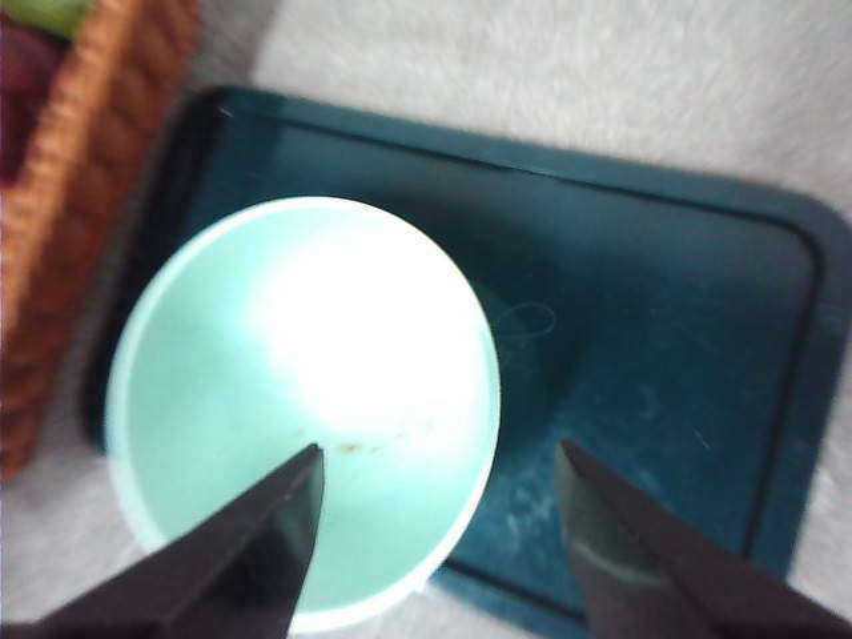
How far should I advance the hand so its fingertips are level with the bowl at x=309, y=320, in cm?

10.6

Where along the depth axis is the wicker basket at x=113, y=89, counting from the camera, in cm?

22.2

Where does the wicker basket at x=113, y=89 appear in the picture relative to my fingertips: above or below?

above

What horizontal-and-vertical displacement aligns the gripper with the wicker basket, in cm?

left: 11.9, up: 7.0

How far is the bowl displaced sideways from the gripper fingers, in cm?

left: 4.8

